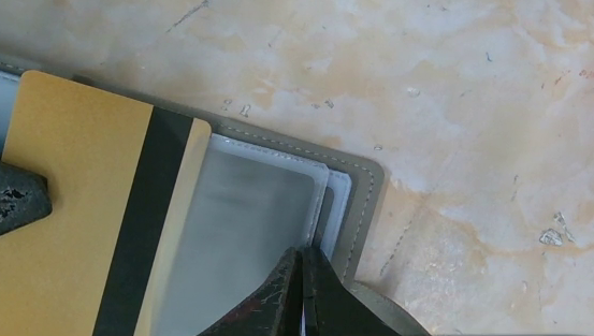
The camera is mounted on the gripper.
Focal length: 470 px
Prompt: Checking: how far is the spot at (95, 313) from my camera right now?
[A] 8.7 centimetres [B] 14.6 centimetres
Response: B

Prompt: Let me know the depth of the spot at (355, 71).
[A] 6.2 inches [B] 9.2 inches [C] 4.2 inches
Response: A

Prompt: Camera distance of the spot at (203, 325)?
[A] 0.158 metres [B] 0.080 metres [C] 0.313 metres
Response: A

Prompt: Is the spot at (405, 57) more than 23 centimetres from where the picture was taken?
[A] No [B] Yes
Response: A

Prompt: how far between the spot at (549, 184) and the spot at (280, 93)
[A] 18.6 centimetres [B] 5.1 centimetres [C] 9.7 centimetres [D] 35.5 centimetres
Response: C

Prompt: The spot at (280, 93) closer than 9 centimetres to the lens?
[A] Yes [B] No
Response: B

